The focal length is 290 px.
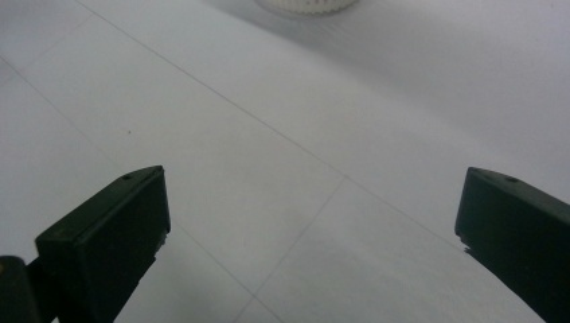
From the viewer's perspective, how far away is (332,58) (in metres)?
0.234

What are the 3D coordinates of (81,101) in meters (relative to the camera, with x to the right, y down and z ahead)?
(-0.174, -0.051, 0.248)

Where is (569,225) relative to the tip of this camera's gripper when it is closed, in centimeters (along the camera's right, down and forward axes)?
(5.1, 0.7, -5.2)

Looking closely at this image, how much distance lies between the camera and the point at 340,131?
20.6cm

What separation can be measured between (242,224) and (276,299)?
49mm

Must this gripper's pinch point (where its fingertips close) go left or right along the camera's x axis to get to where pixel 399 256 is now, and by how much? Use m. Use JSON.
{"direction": "right", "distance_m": 0.058}

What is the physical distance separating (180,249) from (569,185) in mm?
240

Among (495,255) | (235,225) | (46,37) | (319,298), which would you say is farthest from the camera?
(46,37)

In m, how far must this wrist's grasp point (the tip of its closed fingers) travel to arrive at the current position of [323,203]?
0.079

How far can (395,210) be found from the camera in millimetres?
179

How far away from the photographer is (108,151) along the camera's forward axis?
0.224 metres

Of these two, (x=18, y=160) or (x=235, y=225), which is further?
(x=18, y=160)

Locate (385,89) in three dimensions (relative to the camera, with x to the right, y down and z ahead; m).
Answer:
(0.074, -0.053, 0.216)

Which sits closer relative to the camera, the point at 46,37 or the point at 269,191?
the point at 269,191

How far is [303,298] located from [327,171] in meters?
0.079

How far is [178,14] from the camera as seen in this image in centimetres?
28.0

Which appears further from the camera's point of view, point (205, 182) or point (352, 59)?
point (352, 59)

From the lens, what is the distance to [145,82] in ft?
0.814

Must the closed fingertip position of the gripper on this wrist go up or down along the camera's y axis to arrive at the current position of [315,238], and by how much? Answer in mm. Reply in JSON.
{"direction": "down", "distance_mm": 41}

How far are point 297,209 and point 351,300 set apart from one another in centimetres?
6.1

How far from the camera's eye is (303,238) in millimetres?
180

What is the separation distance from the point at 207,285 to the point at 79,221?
0.423 feet

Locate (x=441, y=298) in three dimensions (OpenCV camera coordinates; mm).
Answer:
(86, 75, 158)

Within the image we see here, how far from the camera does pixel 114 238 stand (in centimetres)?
6.6

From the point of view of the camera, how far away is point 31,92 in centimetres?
26.0

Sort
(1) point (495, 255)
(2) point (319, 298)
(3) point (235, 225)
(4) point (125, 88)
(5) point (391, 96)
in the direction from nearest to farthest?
(1) point (495, 255) → (2) point (319, 298) → (3) point (235, 225) → (5) point (391, 96) → (4) point (125, 88)
